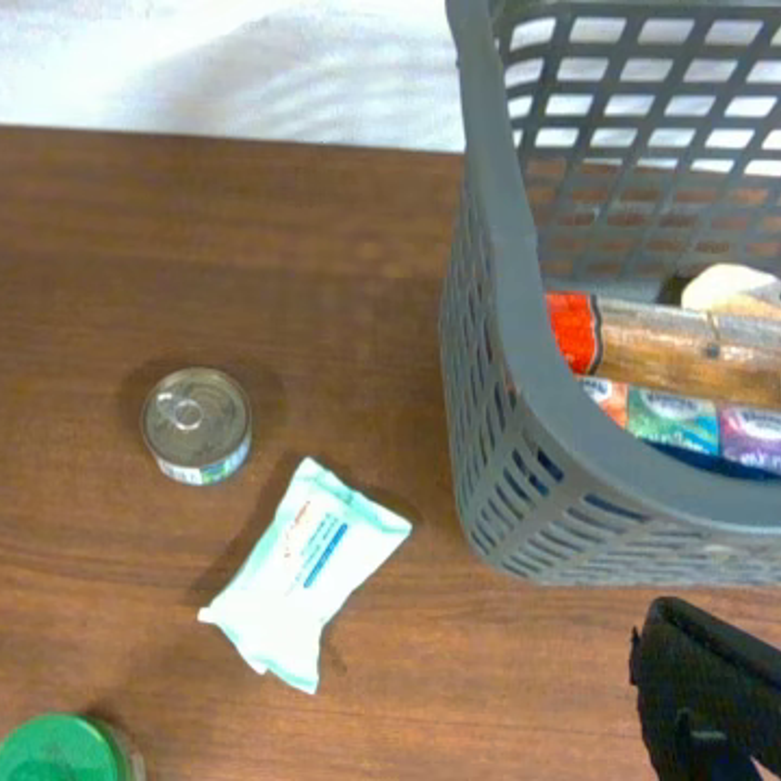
Operator: With y pointing up, when moving the mouse from the mint wipes pack at pixel [330, 539] to the small tin can at pixel [196, 415], is the vertical offset negative or positive?
Robot: Positive.
Operator: From the camera, which is not to the left of the other, the mint wipes pack at pixel [330, 539] or the small tin can at pixel [196, 415]?
Robot: The mint wipes pack.
Operator: From the viewpoint of someone standing in front of the camera but facing away from the lens, on which side, left or right, does the small tin can at pixel [196, 415] sit relative to the mint wipes pack at pixel [330, 539]?
Robot: Left.
Operator: If the photo were flipped upside down, which of the small tin can at pixel [196, 415] or the mint wipes pack at pixel [330, 539] would end up nearer the top edge?
Robot: The mint wipes pack.
